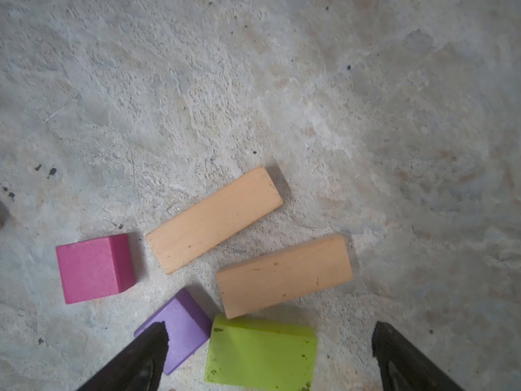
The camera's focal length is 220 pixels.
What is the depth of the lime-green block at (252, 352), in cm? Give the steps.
Real size ~ 6.0 cm
Edges: (209, 346), (314, 362)
Size in pixels = sqrt((314 - 209)**2 + (362 - 346)**2) = 106 px
Distance = focal length * real size / size in pixels = 220 * 6.0 / 106 = 12.5 cm
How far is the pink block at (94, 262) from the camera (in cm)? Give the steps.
Real size ~ 2.9 cm
Edges: (90, 240), (101, 296)
Size in pixels = sqrt((101 - 90)**2 + (296 - 240)**2) = 57 px
Distance = focal length * real size / size in pixels = 220 * 2.9 / 57 = 11.2 cm
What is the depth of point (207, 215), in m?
0.124
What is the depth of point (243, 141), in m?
0.139
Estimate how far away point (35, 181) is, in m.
0.131
